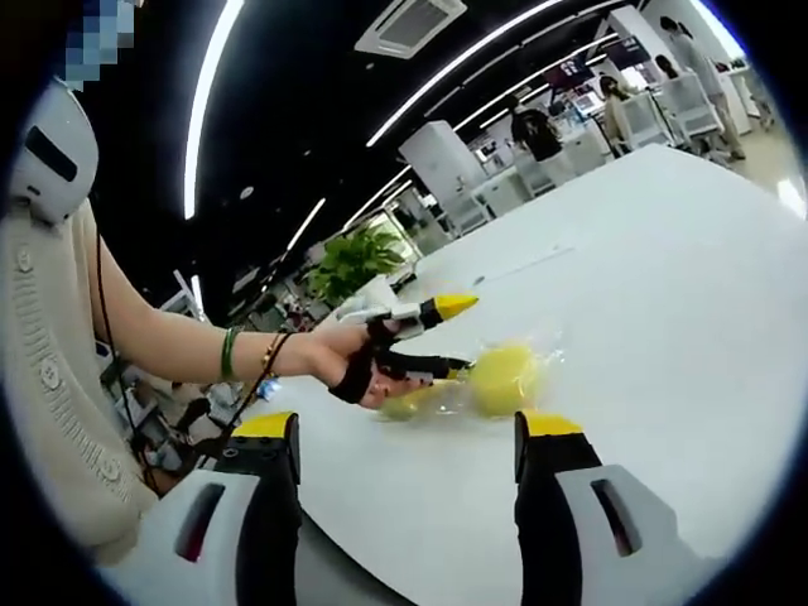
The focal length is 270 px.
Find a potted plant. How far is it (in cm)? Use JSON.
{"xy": [362, 255], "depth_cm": 91.7}
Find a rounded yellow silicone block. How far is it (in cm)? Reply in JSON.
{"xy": [506, 379], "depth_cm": 24.8}
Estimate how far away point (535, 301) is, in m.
0.395
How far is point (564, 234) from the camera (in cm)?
51.3
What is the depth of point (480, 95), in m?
4.771
